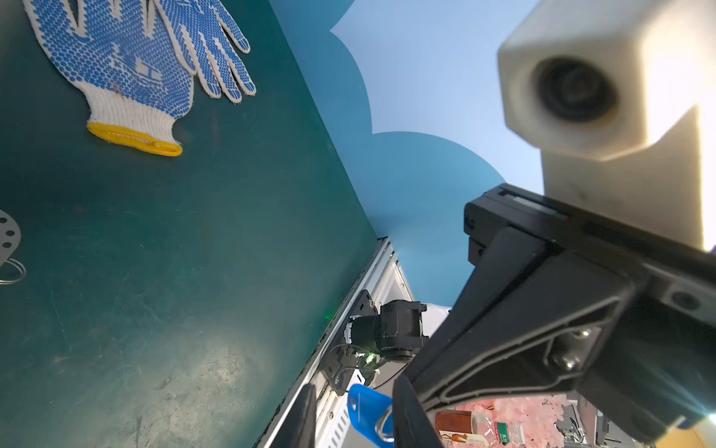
Operator: Is the spot at (187, 177) more than 600 millimeters from where the picture was taken? True or false?
Robot: False
Operator: Tell me the distance from the viewpoint to the spot at (254, 21). Measure in mm.
Robot: Around 452 millimeters
Operator: Could you tell me how far apart the spot at (514, 43) and the spot at (131, 232) really are in mm?
Robot: Around 313 millimeters
Operator: Which one is more in the foreground, the spot at (142, 131) or the spot at (316, 235)?
Robot: The spot at (142, 131)
Operator: Depth estimate for the spot at (514, 43), please. Measure in mm.
Robot: Around 61 millimeters
